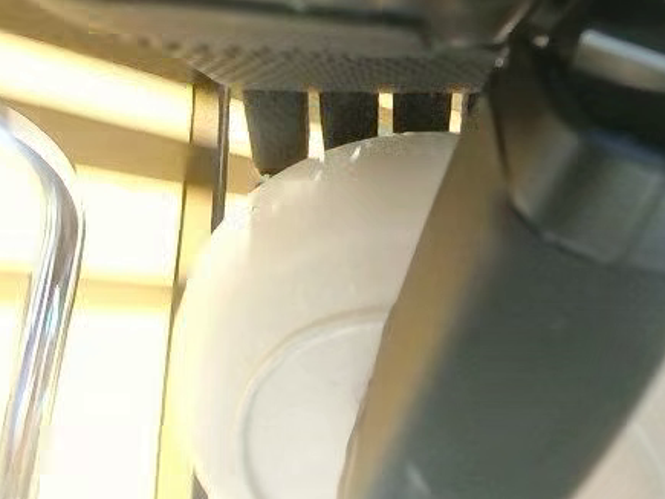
Prompt: Can you estimate how far the surface at (493, 444) is from the surface at (486, 49)?
Response: 6.0cm

Prompt: Is the surface at (263, 158) further away from the camera than the surface at (329, 184)? (yes/no)
Response: yes

Prompt: The surface at (486, 49) is how far from the camera?
Response: 5.9cm

Prompt: how far the surface at (326, 340) from the surface at (509, 175)
Response: 5.9cm

Prompt: What's the z-distance of the surface at (326, 340) from the camera?
Response: 10.1cm

Prompt: What is the distance between the surface at (499, 39) and the surface at (329, 184), measured point to point?
Response: 5.8cm

Prompt: what depth is the surface at (493, 444) at
Response: 7.3cm

